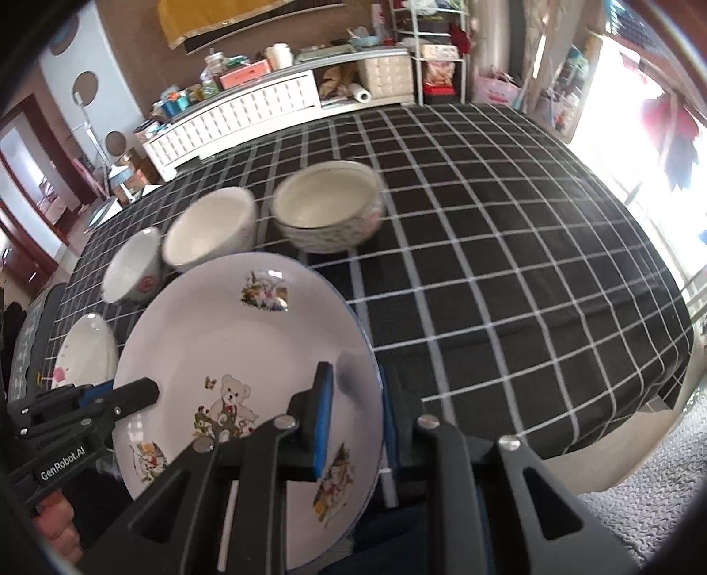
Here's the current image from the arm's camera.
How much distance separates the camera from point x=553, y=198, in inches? 10.2 in
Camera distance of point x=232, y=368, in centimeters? 14.4 cm
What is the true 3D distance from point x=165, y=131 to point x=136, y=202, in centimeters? 115.5 cm
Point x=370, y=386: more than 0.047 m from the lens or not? yes
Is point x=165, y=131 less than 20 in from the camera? no
